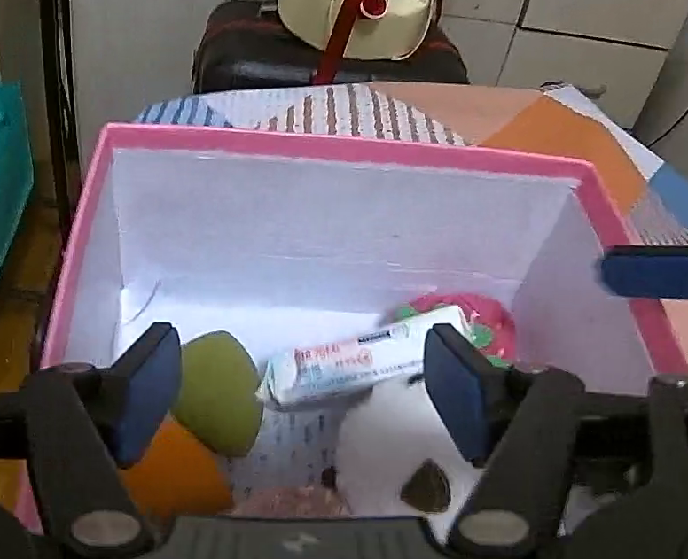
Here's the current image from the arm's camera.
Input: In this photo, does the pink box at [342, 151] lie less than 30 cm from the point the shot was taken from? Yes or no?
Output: Yes.
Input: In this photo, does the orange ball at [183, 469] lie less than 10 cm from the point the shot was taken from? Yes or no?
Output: No.
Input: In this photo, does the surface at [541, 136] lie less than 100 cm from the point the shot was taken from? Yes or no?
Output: Yes.
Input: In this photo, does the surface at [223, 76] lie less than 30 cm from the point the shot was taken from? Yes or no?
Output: No.
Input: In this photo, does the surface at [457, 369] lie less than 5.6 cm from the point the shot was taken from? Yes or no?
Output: No.
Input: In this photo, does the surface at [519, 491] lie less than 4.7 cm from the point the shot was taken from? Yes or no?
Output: No.
